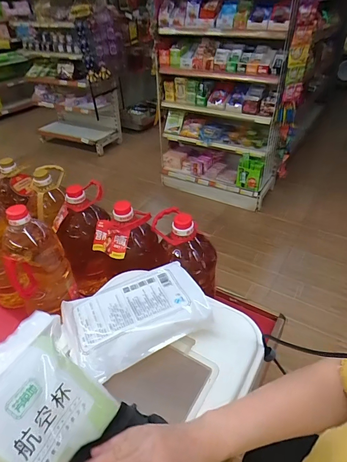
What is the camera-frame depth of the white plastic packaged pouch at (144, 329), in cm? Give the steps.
Edges: (62, 349), (191, 277)
Real span across the view ≈ 25.4 cm
Span in the image = √((191 − 62)² + (349 − 277)²) = 148 px
Focal length ≈ 310 px
Depth = focal length × real span / span in the image = 310 × 25.4 / 148 = 53.2 cm
